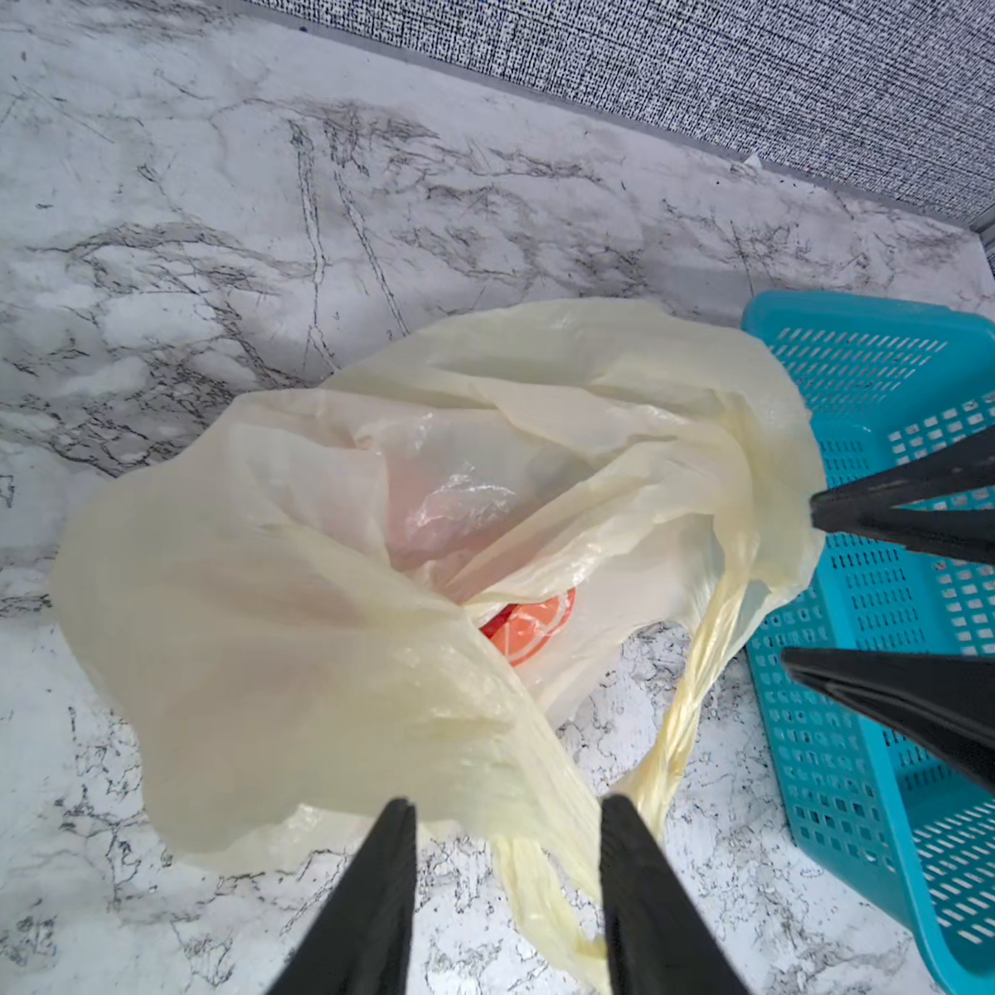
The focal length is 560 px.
Q: For the blue basket at pixel (893, 819), what's the left/right correction for the gripper?
a) 0.181 metres left
b) 0.181 metres right
A: b
Q: Along the tool's pointing axis, how far past the tip is the blue basket at pixel (893, 819)?
a) 0.105 metres
b) 0.063 metres
A: a
